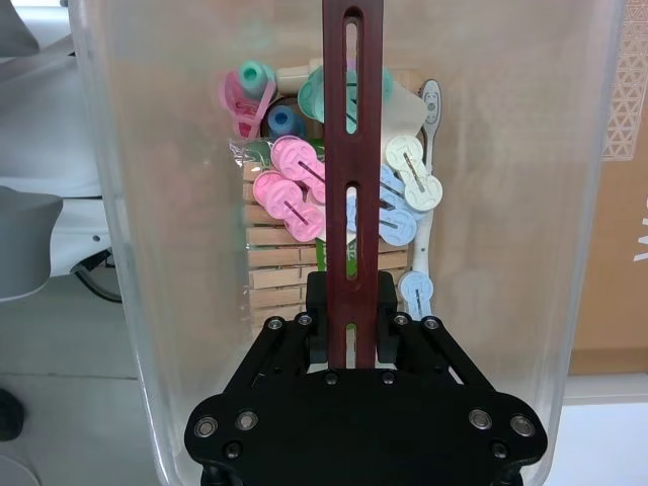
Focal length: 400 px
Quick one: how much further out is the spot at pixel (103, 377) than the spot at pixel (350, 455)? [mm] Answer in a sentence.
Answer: Relative to the camera, the spot at pixel (103, 377) is deeper than the spot at pixel (350, 455) by 861 mm.
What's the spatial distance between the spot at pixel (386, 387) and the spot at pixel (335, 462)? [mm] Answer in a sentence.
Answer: From the spot at pixel (386, 387) to the spot at pixel (335, 462) it is 28 mm.
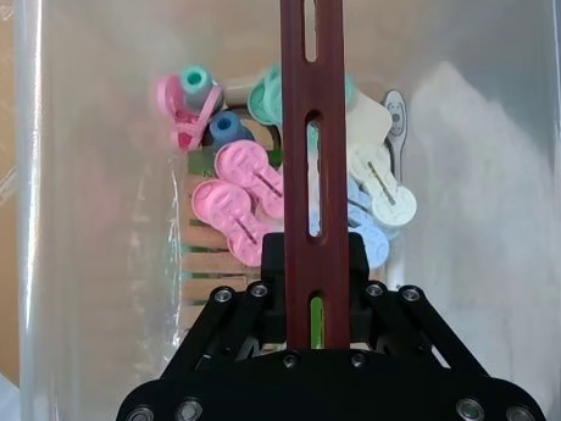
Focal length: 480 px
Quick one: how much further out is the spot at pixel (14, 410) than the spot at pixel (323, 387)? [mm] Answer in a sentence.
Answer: Relative to the camera, the spot at pixel (14, 410) is deeper than the spot at pixel (323, 387) by 635 mm.
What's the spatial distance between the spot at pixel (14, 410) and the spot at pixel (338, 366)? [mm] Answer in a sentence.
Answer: From the spot at pixel (14, 410) to the spot at pixel (338, 366) it is 812 mm.
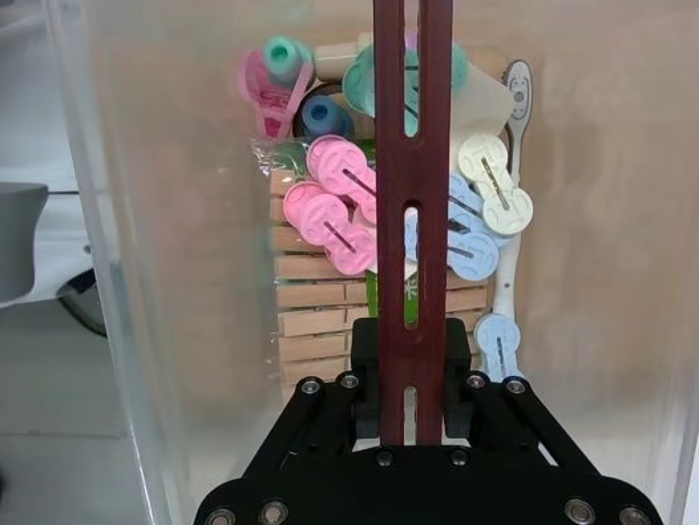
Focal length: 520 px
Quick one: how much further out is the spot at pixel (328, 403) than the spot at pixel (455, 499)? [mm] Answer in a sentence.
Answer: Relative to the camera, the spot at pixel (328, 403) is deeper than the spot at pixel (455, 499) by 38 mm.
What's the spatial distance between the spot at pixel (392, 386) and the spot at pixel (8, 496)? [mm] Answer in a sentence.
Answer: From the spot at pixel (392, 386) to the spot at pixel (8, 496) it is 1202 mm.
